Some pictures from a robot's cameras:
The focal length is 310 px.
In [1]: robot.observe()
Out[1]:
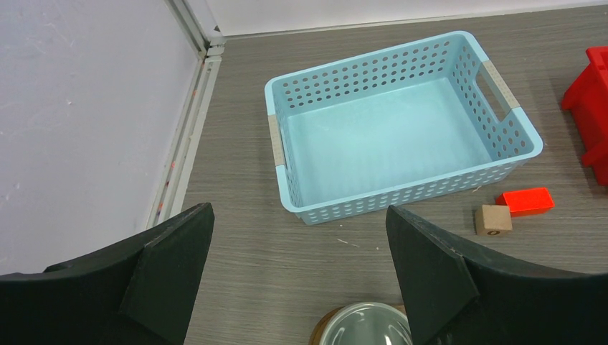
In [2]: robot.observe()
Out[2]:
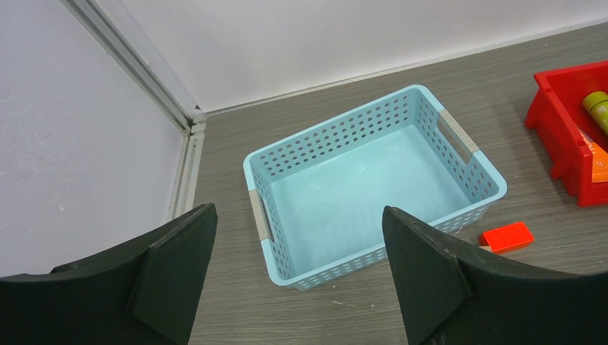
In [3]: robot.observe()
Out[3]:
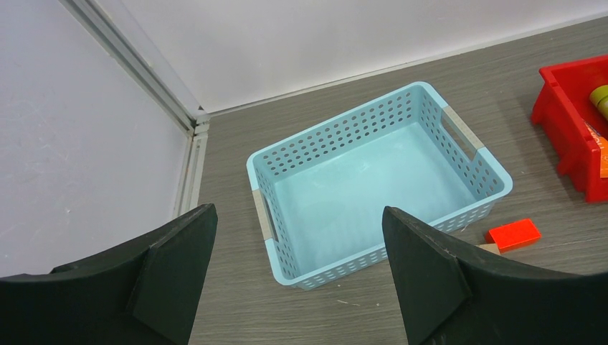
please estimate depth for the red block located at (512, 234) 37.0 cm
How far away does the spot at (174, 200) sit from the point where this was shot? 62.7 cm
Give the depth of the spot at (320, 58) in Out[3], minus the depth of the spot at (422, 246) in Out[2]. 50.2 cm
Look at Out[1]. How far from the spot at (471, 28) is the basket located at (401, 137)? 26.3 cm
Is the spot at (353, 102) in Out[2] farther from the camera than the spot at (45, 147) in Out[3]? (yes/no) yes
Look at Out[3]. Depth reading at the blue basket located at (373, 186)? 47.9 cm
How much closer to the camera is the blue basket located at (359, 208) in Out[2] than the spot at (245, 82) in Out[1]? 10.2 cm
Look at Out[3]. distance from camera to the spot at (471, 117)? 49.9 cm
